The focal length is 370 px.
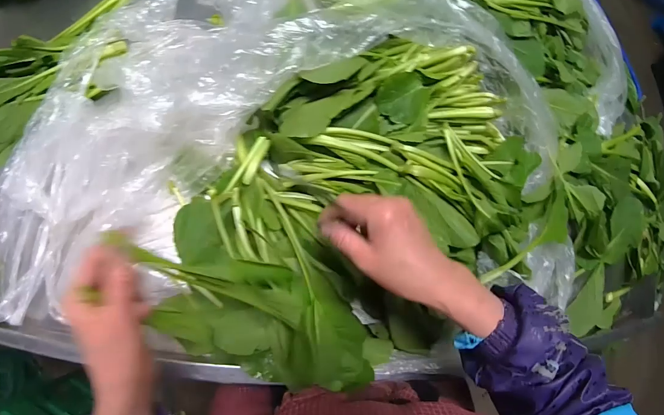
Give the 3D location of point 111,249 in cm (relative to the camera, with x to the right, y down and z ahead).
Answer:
(-14.9, 2.9, 22.2)

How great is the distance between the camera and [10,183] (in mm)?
342

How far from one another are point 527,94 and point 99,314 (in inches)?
20.82

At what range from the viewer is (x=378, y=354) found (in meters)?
0.41

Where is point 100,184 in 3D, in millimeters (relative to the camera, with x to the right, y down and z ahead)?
(-259, -27, 361)

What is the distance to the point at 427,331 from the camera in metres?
0.40

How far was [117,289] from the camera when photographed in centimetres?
22.2

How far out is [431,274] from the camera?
0.28 metres

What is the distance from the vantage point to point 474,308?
0.27m

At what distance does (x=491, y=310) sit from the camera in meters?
0.27

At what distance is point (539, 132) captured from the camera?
1.479 ft

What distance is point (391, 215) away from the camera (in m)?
0.29

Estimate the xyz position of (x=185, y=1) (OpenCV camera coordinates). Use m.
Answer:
(-0.229, -0.354, 0.526)
